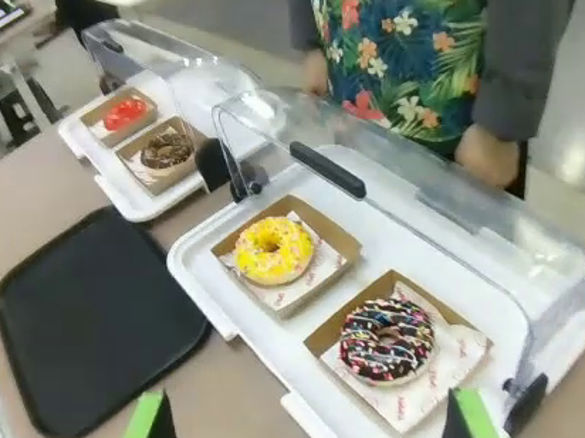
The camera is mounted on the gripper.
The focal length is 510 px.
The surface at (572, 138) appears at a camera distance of 1.932 meters.
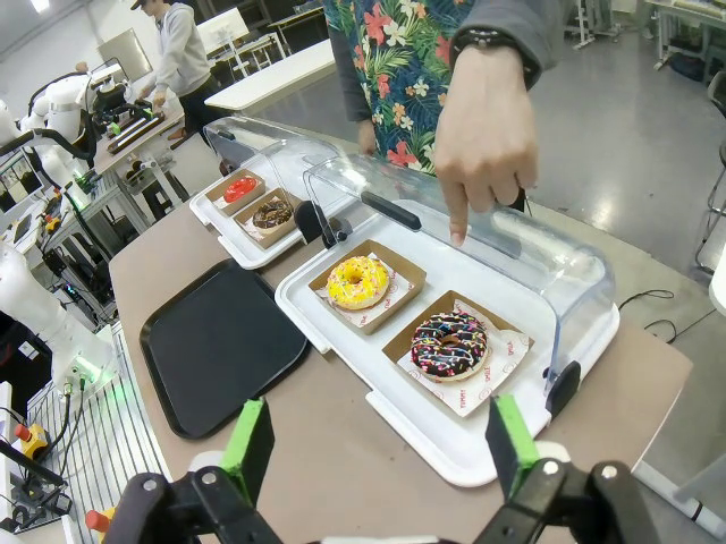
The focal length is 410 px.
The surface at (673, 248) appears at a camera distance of 1.463 meters.
